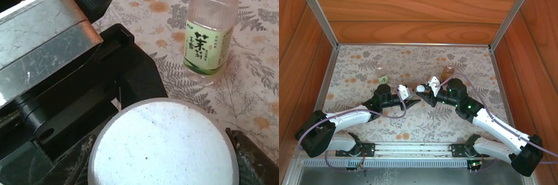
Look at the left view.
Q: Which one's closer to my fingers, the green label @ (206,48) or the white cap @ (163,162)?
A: the white cap
